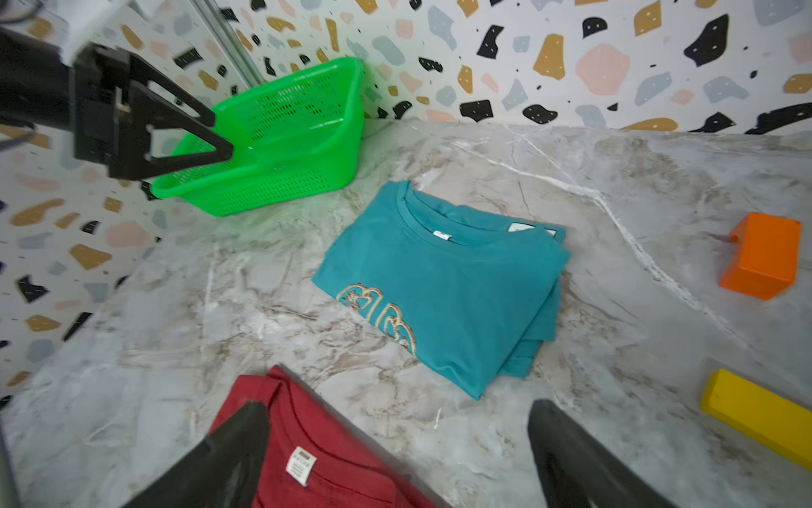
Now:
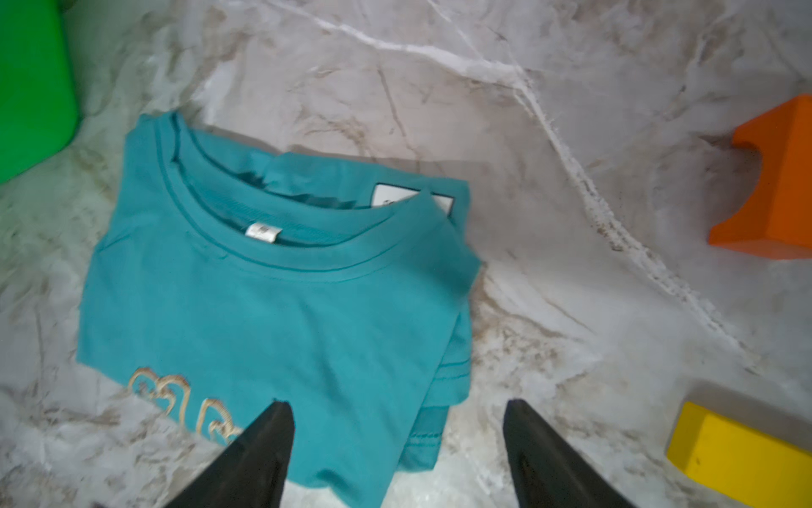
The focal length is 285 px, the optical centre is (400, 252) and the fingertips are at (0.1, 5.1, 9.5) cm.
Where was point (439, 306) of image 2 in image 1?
[541, 279]
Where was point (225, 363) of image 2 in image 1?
[406, 289]
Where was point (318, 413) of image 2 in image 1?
[455, 326]
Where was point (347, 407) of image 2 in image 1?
[474, 326]
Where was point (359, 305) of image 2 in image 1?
[491, 274]
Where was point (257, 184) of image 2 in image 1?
[443, 215]
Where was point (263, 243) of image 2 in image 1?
[441, 239]
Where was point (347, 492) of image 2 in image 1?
[463, 376]
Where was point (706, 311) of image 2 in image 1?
[721, 322]
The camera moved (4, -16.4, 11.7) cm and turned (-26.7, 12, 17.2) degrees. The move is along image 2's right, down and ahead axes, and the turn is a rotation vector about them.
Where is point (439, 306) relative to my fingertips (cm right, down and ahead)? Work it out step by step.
In image 1: (541, 279)
Lens distortion: small
Corrected for the turn = (541, 279) rotated by (26.7, -12, -17.2) degrees = (464, 109)
Shift in y = 109 - 306 = -197 px
Pixels from centre = 109 - 252 = -143 px
Depth = (focal length * move down - pixels from centre * move ahead) / shift = (285 * (-16.4) - (-143) * 11.7) / (-197) = (-4674 - (-1673.1)) / (-197) = -3000.9 / (-197) = 15.2 cm
Right of the camera ≈ 2.1 cm
Down from the camera ≈ 2.7 cm
Offset = (right, down, depth) - fingertips = (2.1, 2.7, 15.2) - (0.1, 5.1, 9.5) = (2.0, -2.4, 5.7) cm
Between the fingers? no
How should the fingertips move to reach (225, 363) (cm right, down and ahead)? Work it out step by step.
In image 1: (406, 289)
Lens distortion: small
Corrected for the turn = (406, 289) rotated by (26.7, -12, -17.2) degrees = (335, 159)
Shift in y = 159 - 363 = -204 px
Pixels from centre = 159 - 252 = -93 px
Depth = (focal length * move down - pixels from centre * move ahead) / shift = (285 * (-16.4) - (-93) * 11.7) / (-204) = (-4674 - (-1088.1)) / (-204) = -3585.9 / (-204) = 17.6 cm
Right of the camera ≈ -10.9 cm
Down from the camera ≈ 6.4 cm
Offset = (right, down, depth) - fingertips = (-10.9, 6.4, 17.6) - (0.1, 5.1, 9.5) = (-11.0, 1.3, 8.1) cm
Between the fingers? no
